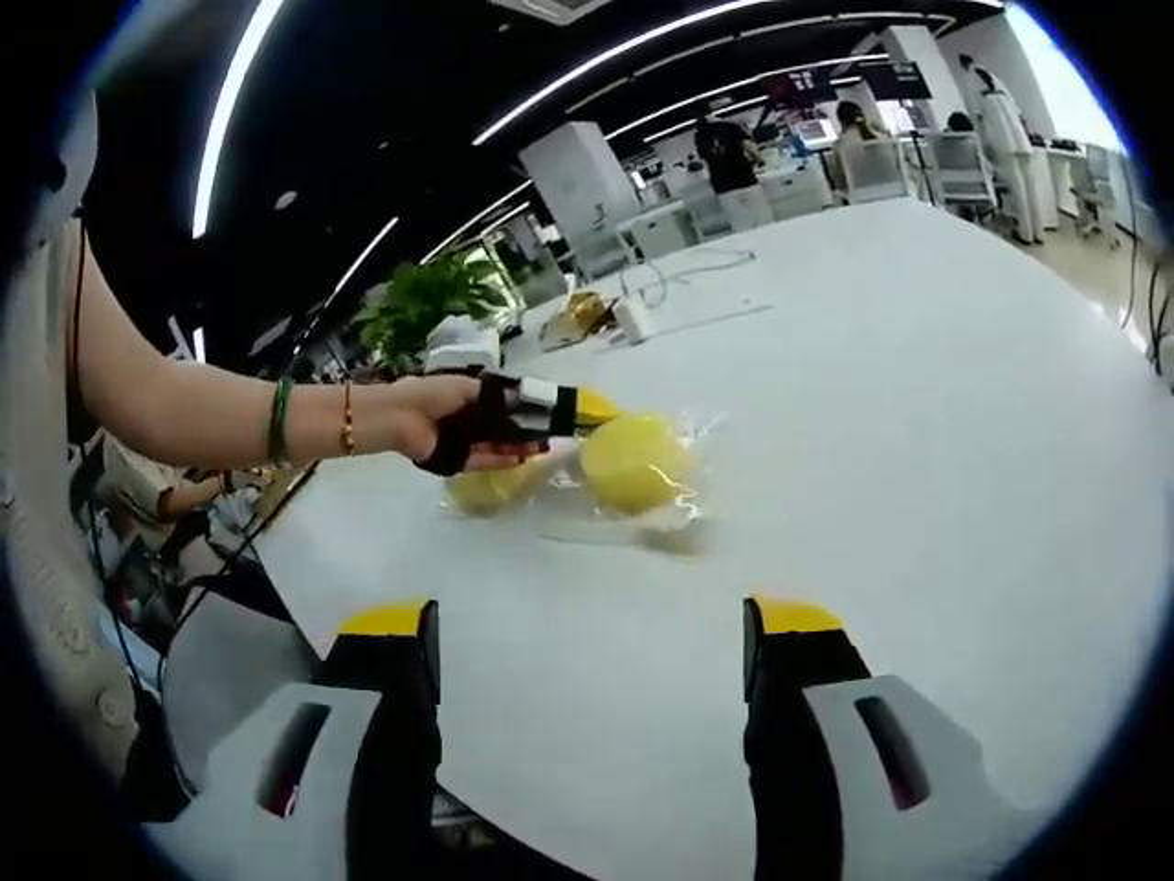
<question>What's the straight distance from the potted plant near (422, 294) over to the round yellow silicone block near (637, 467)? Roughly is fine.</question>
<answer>72 centimetres</answer>
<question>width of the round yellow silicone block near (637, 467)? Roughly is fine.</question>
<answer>7 centimetres</answer>
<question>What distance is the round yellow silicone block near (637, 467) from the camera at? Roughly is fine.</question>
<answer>27 centimetres</answer>
